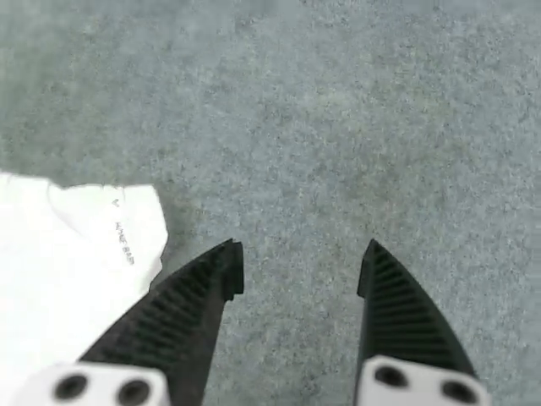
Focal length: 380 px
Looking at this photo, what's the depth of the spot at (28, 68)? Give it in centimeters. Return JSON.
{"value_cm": 23.0}
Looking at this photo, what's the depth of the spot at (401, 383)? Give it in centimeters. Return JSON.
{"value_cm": 7.3}
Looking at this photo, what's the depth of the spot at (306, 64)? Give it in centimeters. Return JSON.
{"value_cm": 27.0}
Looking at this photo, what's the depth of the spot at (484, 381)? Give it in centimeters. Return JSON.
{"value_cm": 29.4}
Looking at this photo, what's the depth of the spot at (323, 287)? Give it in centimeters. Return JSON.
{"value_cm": 26.9}
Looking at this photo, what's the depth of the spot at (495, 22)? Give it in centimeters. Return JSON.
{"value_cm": 30.7}
